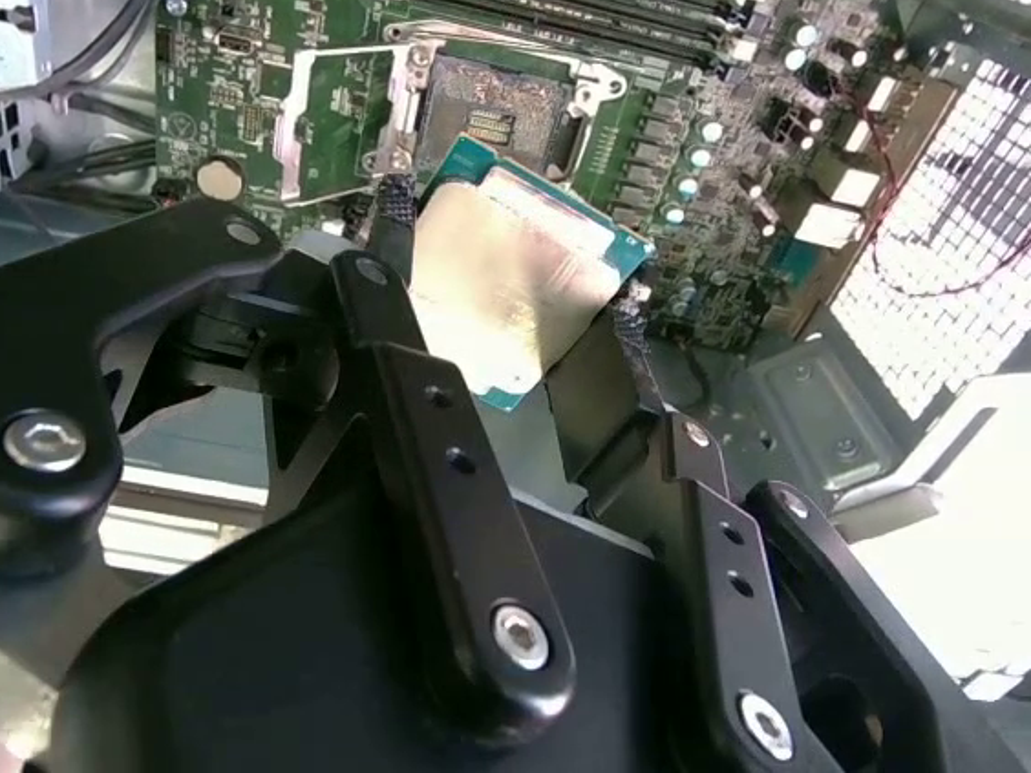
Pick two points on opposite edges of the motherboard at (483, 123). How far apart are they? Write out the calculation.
Physical size ~ 29.7 cm
Edges: (159, 123), (854, 123)
Size in pixels = 854 - 159 = 695 px
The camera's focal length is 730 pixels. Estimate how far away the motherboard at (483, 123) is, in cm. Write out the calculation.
Distance from the camera = focal length * physical size / size in pixels = 730 * 29.7 / 695 = 31.2 cm
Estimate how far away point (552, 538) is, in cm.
8.5
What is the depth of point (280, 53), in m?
0.30
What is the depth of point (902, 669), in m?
0.09
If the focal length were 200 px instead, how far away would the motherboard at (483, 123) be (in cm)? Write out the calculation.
Distance from the camera = focal length * physical size / size in pixels = 200 * 29.7 / 695 = 8.5 cm
